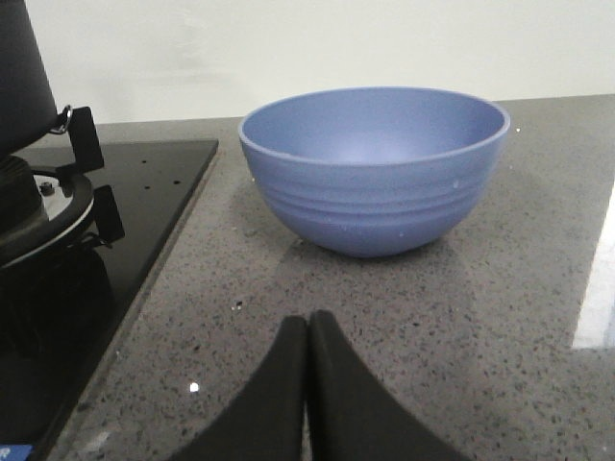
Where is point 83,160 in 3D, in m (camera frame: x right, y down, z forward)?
(-0.179, -0.047, 0.372)

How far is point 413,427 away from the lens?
0.068 metres

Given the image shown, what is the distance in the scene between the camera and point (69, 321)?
22.7 centimetres

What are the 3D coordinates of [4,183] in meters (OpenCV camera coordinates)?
(-0.192, -0.023, 0.296)

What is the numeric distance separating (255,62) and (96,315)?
397 millimetres

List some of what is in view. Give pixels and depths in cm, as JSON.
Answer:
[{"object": "blue bowl", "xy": [374, 168], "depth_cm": 20.2}, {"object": "pot", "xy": [19, 67], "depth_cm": 27.5}]

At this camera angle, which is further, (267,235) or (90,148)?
(90,148)

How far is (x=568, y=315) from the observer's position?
0.222 meters

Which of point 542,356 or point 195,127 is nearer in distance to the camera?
point 542,356

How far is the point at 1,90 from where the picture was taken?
10.29 inches

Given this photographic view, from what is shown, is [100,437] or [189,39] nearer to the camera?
[100,437]

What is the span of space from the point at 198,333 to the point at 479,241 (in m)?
0.170

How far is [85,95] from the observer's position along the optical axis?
56.3cm

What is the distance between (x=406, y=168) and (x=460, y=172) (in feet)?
0.093

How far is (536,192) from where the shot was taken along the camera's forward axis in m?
0.338

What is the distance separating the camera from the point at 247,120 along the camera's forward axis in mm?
276

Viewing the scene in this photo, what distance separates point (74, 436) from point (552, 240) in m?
0.261

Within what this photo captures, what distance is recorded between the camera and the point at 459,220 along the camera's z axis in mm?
244
